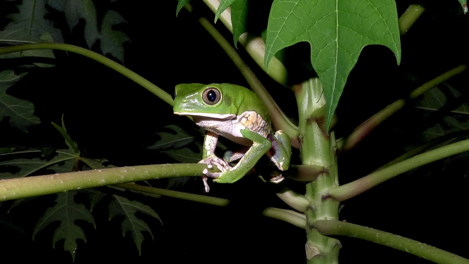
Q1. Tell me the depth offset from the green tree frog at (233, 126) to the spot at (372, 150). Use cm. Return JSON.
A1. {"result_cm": 19.5}

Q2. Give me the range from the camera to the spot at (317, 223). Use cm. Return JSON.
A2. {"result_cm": 45.8}

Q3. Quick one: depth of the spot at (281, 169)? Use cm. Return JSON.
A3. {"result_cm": 43.0}

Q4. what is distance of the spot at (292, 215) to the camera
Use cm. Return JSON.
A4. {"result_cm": 48.7}

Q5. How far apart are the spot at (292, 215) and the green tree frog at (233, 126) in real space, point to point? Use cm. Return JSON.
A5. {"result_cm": 9.3}

